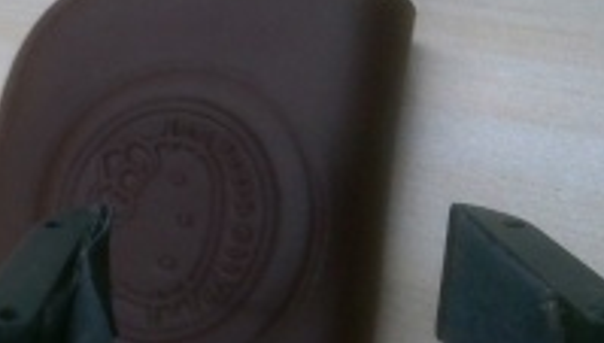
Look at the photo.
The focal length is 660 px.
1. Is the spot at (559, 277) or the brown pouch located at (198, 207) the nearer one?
The spot at (559, 277)
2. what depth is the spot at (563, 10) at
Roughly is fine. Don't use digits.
Fourteen centimetres
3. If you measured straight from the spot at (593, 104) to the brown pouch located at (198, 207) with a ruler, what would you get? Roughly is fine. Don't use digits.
Eight centimetres
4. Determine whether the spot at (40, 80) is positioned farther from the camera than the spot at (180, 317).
Yes
